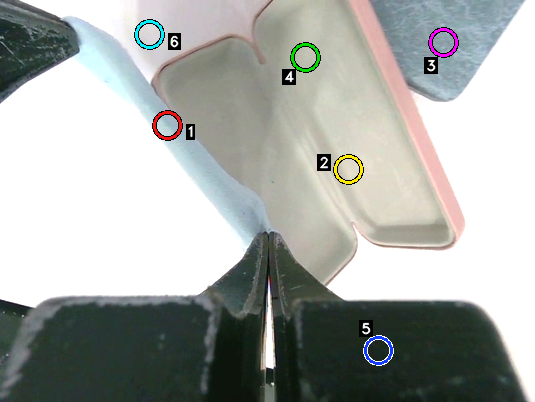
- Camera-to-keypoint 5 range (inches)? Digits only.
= 1
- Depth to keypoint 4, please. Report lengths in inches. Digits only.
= 7
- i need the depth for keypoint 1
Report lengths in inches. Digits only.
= 6
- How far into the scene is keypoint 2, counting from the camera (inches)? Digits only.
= 8
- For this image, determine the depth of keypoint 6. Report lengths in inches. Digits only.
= 8
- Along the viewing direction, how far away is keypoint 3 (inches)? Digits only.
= 6
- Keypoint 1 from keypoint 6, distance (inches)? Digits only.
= 4
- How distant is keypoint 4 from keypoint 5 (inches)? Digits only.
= 7
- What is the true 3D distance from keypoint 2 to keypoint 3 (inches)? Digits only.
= 3
